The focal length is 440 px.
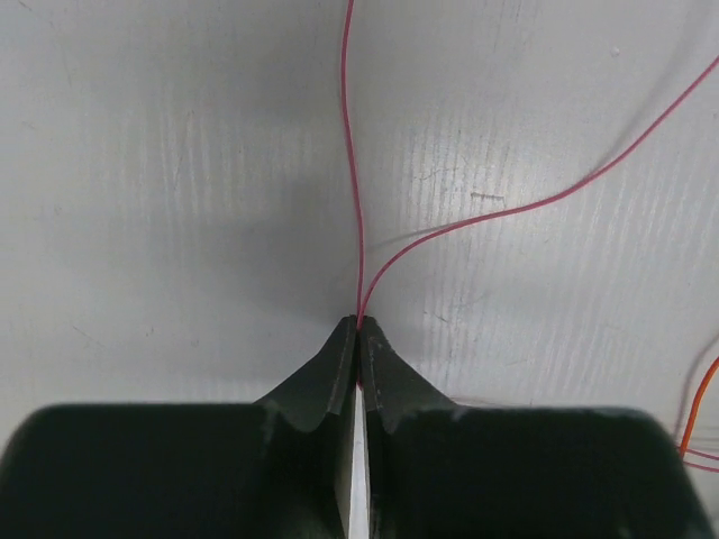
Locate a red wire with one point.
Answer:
[354,168]

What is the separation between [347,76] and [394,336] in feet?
0.271

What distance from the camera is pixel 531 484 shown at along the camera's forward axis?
0.030 metres

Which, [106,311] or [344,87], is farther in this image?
[106,311]

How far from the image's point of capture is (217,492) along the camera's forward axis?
0.030 metres

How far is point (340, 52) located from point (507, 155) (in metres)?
0.058

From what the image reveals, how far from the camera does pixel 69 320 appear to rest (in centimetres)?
14.9

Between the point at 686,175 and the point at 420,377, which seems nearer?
the point at 420,377

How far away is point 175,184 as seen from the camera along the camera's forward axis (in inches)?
5.35

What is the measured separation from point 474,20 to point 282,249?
3.45 inches

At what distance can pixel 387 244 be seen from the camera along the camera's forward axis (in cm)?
14.0

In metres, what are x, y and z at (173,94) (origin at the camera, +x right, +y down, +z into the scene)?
(-0.052, -0.054, 0.129)

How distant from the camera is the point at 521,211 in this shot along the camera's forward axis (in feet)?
0.446

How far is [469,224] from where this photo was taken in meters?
0.137

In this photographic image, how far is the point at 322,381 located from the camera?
0.090 m

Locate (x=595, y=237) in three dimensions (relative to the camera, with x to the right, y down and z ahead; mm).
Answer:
(78, -13, 138)

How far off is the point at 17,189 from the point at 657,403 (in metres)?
0.226

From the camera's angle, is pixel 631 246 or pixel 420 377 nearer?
pixel 420 377
